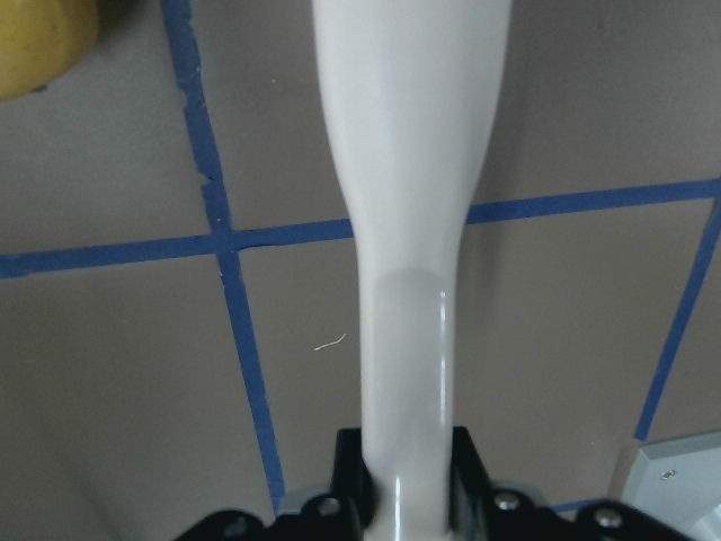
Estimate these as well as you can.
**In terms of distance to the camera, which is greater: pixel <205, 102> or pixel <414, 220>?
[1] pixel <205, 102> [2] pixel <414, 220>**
1

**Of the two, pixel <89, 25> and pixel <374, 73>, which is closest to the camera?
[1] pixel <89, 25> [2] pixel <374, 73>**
2

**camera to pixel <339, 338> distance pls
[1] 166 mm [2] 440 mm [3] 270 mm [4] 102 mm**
3

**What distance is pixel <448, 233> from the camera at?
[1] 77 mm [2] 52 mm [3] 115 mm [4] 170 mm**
3

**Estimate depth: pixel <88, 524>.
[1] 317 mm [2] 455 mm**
1

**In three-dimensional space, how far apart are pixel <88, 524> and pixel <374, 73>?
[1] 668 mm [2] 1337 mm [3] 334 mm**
3

